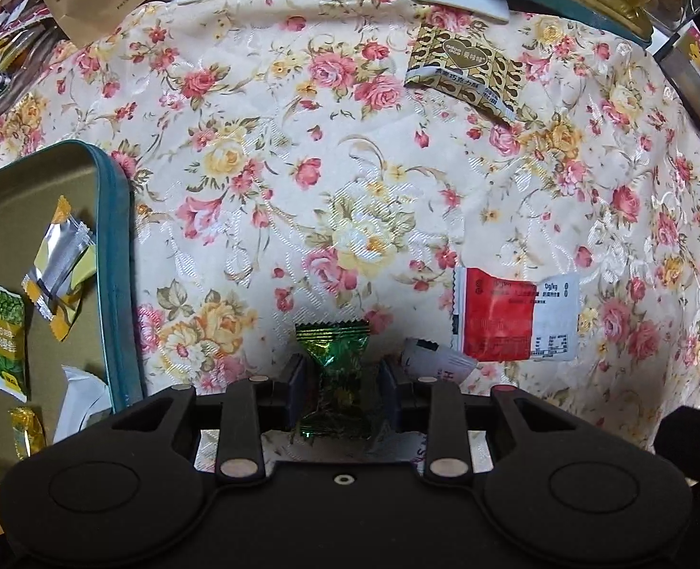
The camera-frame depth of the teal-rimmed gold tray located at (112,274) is 147 mm.
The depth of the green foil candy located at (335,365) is 149 mm.
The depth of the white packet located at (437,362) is 159 mm.
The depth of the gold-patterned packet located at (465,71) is 162 mm.
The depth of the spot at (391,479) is 60 mm.
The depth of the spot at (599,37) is 163 mm.
